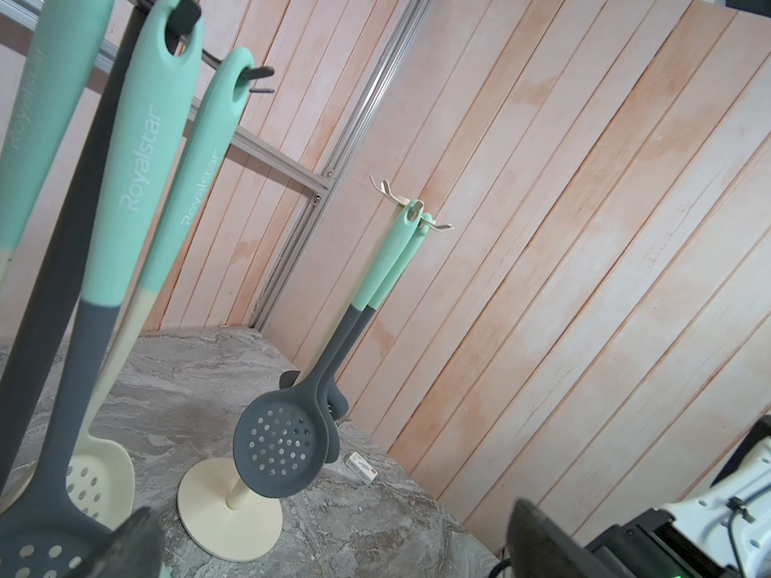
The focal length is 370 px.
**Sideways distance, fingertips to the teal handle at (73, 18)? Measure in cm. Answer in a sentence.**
To be in line with the teal handle at (73, 18), the fingertips should slide 8.7 cm left.

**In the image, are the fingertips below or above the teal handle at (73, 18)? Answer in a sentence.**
In the image, the fingertips are below the teal handle at (73, 18).

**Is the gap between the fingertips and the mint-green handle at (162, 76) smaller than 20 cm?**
Yep.

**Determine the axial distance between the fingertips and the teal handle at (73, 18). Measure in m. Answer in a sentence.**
Only counting the approach direction, the teal handle at (73, 18) is forward of the fingertip plane by 0.088 m.

